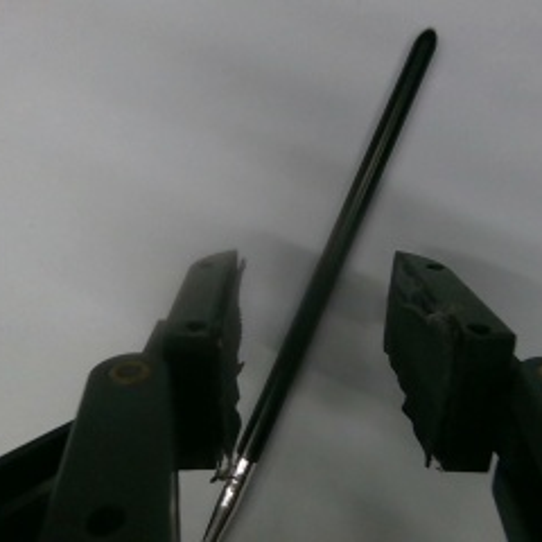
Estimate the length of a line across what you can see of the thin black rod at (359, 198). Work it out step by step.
Actual size ≈ 11.7 cm
Edge pixels: (246, 457), (432, 33)
Size in pixels = √((432 - 246)² + (457 - 33)²) = 463 px
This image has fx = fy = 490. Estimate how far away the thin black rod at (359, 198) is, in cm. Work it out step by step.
Depth = focal length × actual size / size in pixels = 490 × 11.7 / 463 = 12.4 cm
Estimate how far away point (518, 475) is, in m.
0.07
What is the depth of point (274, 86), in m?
0.13
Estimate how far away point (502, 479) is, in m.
0.07
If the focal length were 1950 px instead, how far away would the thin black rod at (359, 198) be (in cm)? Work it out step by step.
Depth = focal length × actual size / size in pixels = 1950 × 11.7 / 463 = 49.3 cm
